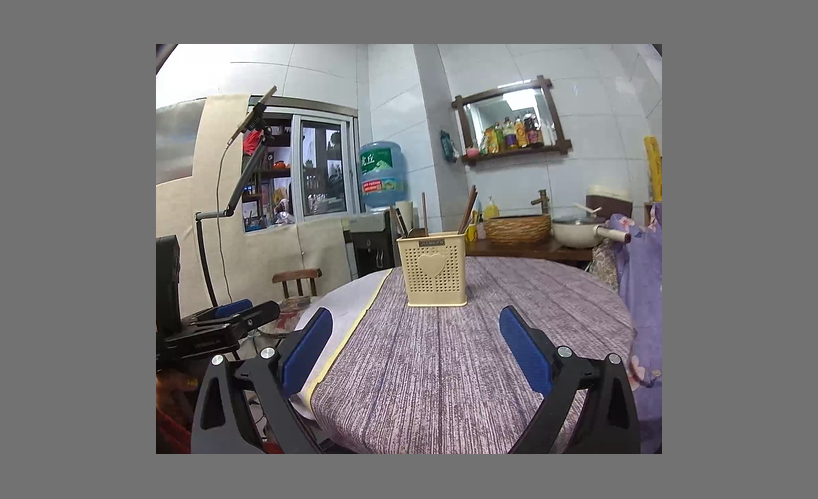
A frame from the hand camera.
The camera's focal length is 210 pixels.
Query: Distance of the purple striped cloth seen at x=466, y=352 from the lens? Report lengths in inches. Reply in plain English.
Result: I'd estimate 10.7 inches.
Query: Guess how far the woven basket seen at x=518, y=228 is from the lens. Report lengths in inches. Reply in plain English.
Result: Depth: 33.9 inches.
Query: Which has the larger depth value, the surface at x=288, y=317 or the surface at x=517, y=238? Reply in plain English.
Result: The surface at x=517, y=238 is further away.
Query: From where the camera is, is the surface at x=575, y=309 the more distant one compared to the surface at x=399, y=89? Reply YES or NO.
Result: NO
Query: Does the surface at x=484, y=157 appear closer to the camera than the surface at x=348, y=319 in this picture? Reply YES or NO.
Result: NO
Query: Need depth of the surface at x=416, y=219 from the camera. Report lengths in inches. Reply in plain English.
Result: About 49.4 inches.
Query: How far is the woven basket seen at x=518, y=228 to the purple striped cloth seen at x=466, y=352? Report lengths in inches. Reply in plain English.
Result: Close to 30.0 inches.
